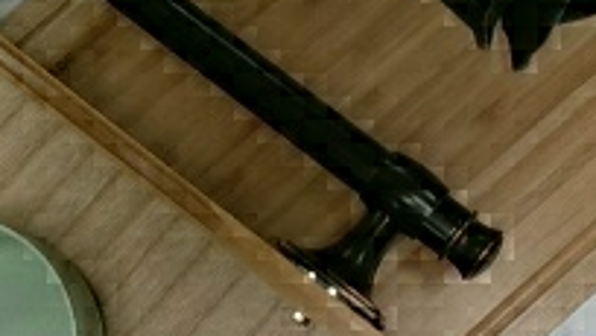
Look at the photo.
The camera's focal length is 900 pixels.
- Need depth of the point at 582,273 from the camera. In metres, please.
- 0.41 metres
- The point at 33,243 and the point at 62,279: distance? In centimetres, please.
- 2 centimetres
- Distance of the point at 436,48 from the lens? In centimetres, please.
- 44 centimetres
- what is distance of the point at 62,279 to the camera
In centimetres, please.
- 36 centimetres
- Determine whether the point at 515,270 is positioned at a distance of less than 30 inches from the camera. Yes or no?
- yes
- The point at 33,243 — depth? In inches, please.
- 15 inches
